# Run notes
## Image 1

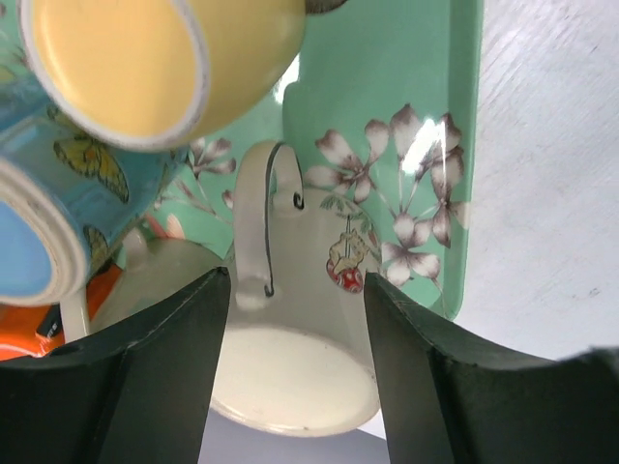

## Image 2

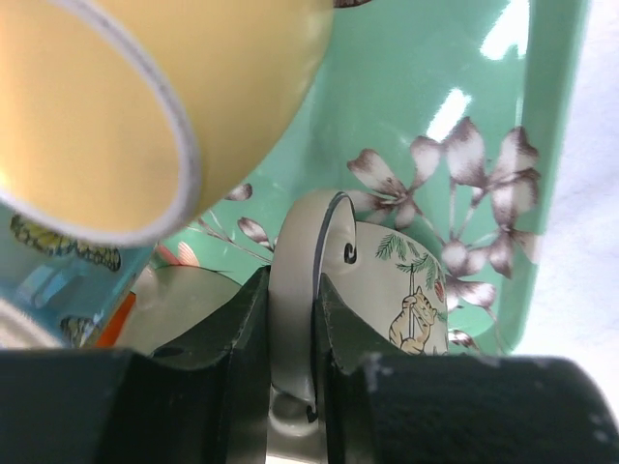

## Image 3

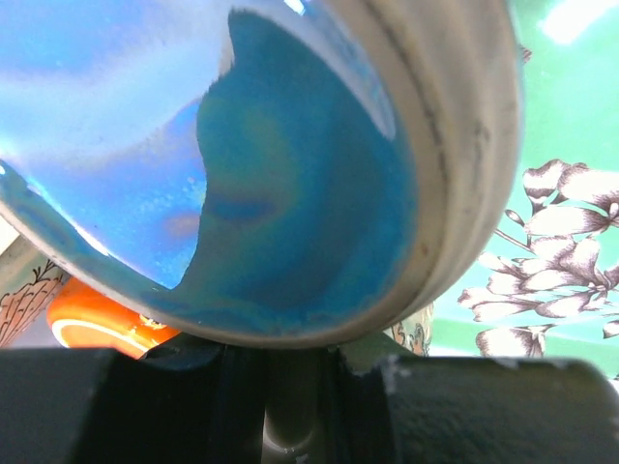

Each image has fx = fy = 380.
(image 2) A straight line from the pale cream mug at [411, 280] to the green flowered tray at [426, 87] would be 8.4 cm long.
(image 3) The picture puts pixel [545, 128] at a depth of 14.2 cm.
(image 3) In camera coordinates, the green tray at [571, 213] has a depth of 16.5 cm.
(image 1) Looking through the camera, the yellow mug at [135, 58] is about 10.5 cm away.
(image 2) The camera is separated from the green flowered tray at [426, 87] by 15.2 cm.
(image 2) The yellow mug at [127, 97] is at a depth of 6.1 cm.
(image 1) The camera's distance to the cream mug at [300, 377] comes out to 17.9 cm.
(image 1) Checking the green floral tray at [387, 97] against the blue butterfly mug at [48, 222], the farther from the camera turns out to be the green floral tray.
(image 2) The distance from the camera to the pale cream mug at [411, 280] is 17.7 cm.
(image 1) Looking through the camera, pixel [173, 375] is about 9.5 cm away.
